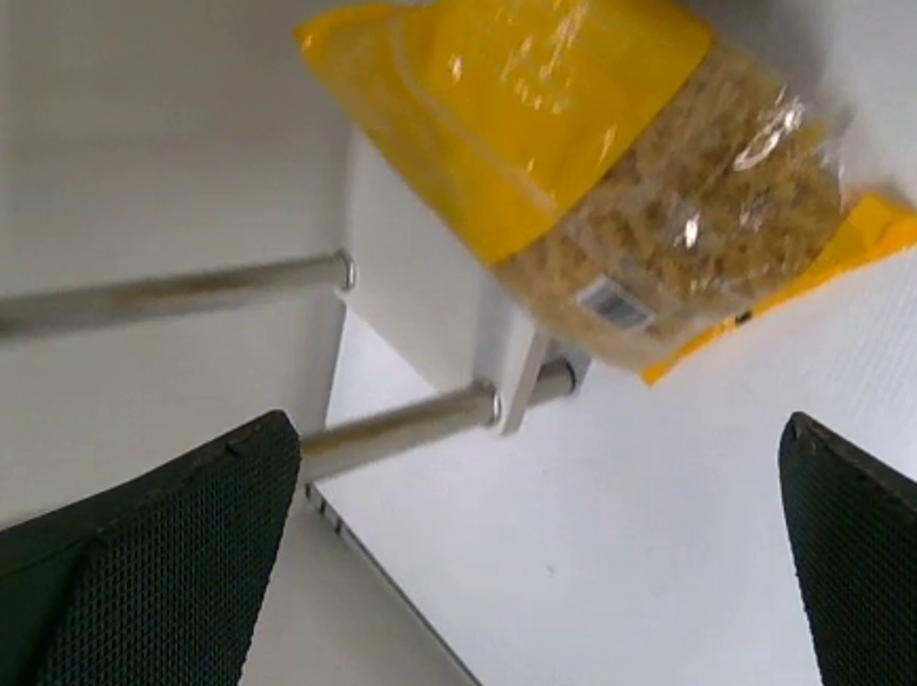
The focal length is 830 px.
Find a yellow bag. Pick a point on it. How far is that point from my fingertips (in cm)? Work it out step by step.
Where the fingertips would meet: pixel (532, 423), depth ≈ 14.9 cm
Yellow bag: pixel (639, 180), depth ≈ 36.9 cm
Forward = object depth − fingertip depth = 36.9 − 14.9 = 22.0 cm
Right of the fingertips ≈ 3.8 cm
Down from the fingertips ≈ -8.3 cm
Straight-line distance = √(forward² + right² + down²) = √(22.0² + 3.8² + (-8.3)²) = 23.8 cm
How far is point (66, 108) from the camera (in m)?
0.488
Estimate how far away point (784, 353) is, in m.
0.435
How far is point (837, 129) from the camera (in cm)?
39.5
